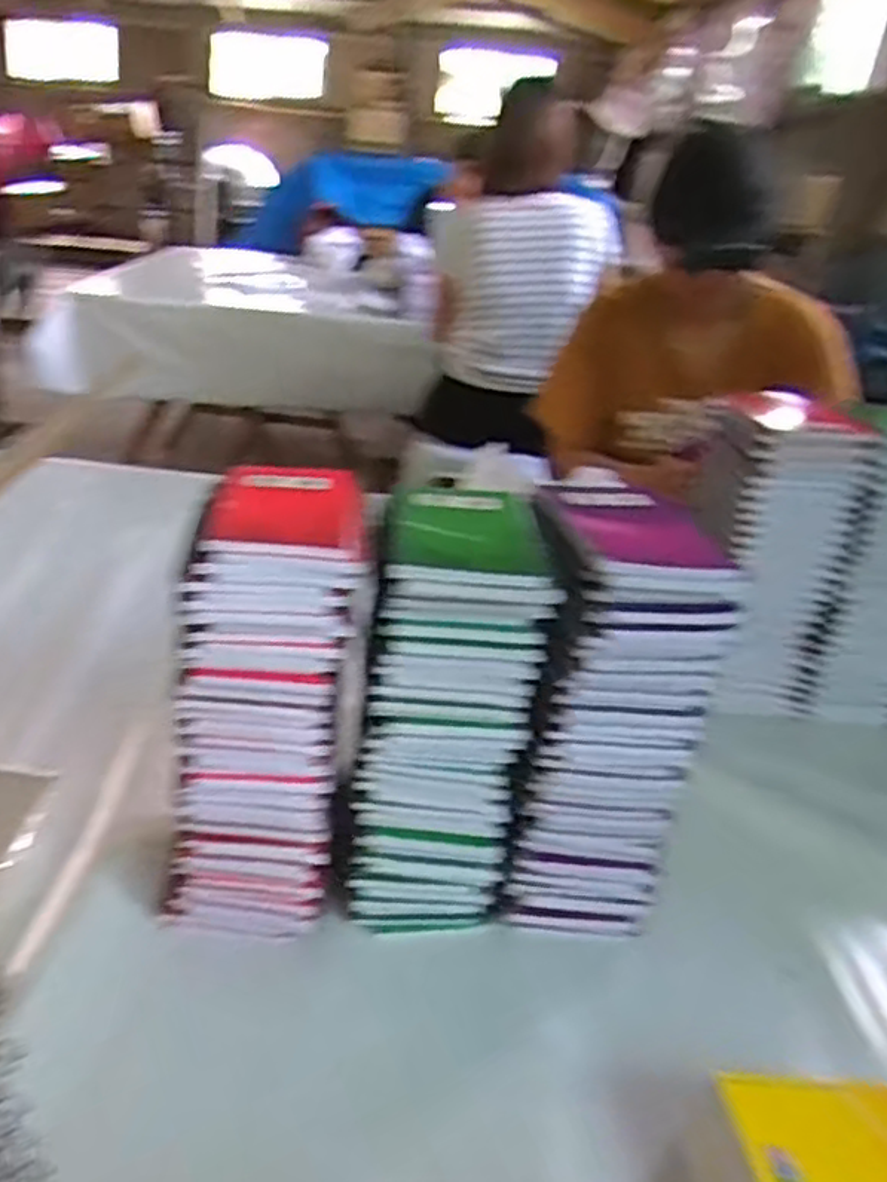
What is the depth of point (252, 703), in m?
0.560
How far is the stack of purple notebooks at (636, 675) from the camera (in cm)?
62.2
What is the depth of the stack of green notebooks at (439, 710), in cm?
60.5
